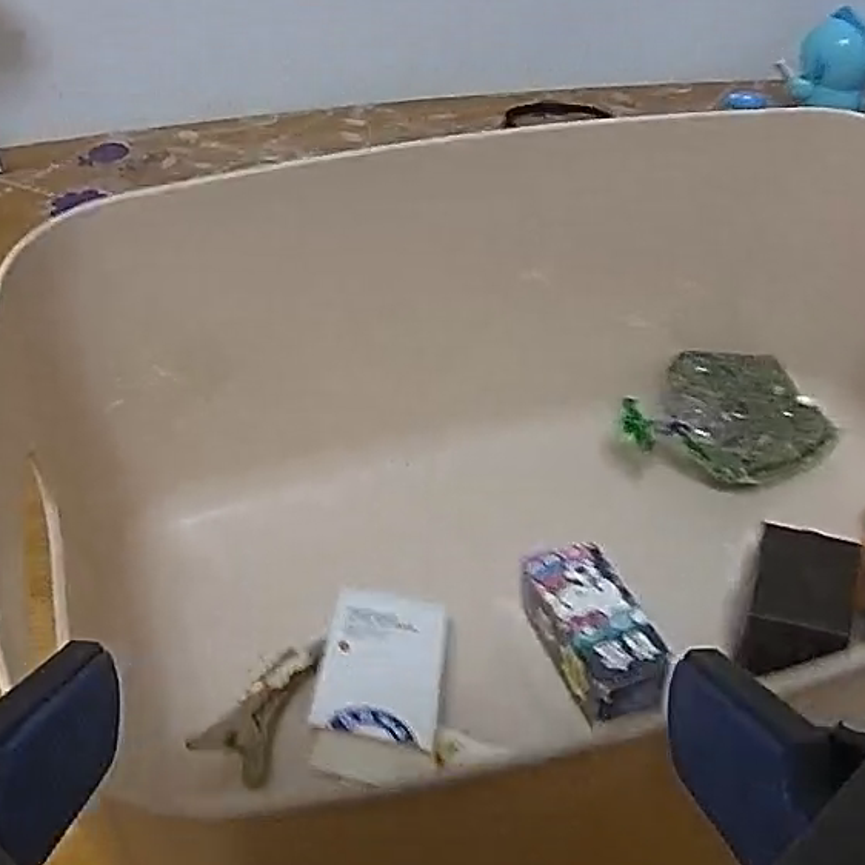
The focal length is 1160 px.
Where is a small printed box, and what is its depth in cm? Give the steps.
Position in the image: (597, 633)
Edges: (549, 657), (641, 604)
Apparent size = √((641 - 549)² + (657 - 604)²) = 106 px
True size ≈ 2.9 cm
Depth = focal length × true size / apparent size = 1160 × 2.9 / 106 = 31.7 cm
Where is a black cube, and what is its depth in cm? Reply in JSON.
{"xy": [801, 597], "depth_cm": 29.4}
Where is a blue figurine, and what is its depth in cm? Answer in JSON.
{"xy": [839, 63], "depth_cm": 58.4}
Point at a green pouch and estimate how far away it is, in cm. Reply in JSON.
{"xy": [747, 420], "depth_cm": 36.8}
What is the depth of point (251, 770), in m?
0.289
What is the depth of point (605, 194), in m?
0.353
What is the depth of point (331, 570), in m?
0.352
